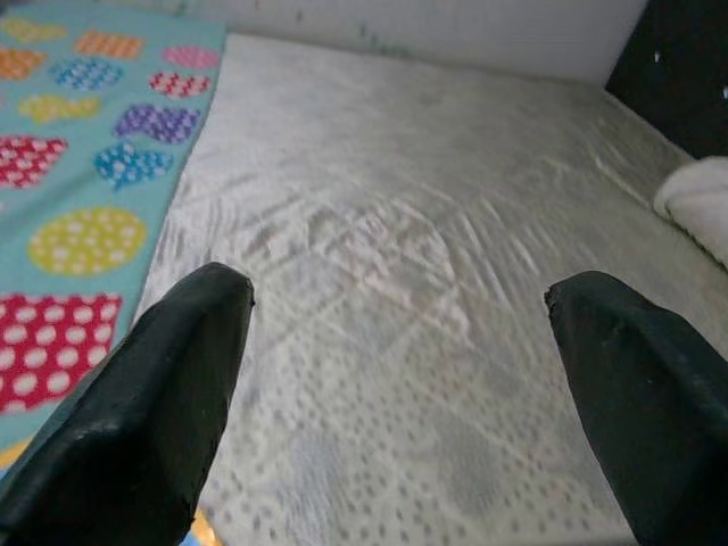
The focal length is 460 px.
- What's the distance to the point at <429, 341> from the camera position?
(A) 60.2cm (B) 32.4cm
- A
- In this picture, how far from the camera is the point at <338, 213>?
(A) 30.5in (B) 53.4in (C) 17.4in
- A
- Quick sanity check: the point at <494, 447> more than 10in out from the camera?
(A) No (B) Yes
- B
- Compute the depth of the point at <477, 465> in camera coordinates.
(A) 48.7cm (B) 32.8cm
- A
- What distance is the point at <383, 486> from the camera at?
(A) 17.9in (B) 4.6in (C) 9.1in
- A
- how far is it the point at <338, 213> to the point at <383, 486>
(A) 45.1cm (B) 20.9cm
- A
